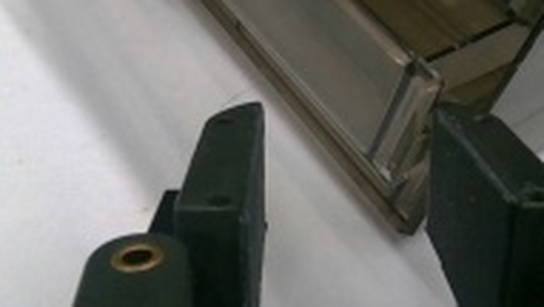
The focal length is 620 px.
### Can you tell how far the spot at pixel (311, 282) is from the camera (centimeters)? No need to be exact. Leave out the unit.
15

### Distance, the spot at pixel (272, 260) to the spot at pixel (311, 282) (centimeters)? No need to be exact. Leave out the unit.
1

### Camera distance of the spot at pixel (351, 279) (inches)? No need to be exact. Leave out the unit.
6

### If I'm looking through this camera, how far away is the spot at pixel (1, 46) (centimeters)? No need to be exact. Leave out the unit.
18

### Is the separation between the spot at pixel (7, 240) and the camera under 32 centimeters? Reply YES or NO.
YES.

